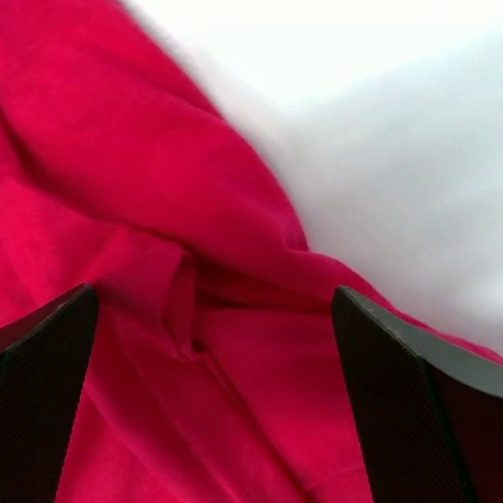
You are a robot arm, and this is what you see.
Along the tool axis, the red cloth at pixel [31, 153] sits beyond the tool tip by 54 mm.
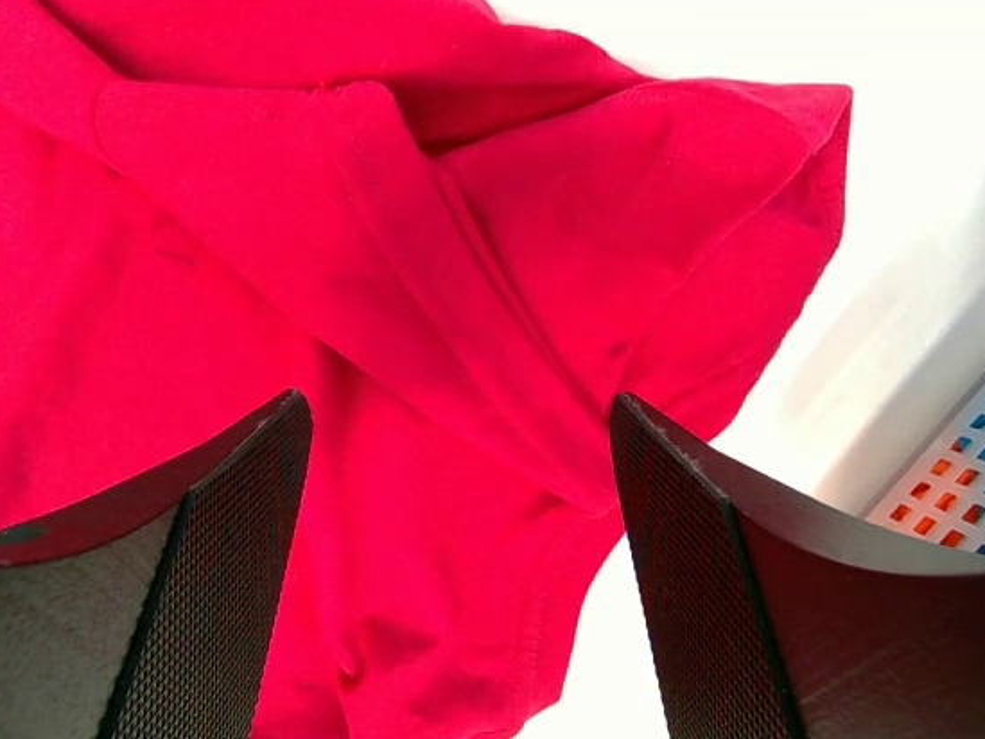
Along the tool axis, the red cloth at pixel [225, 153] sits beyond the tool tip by 71 mm.
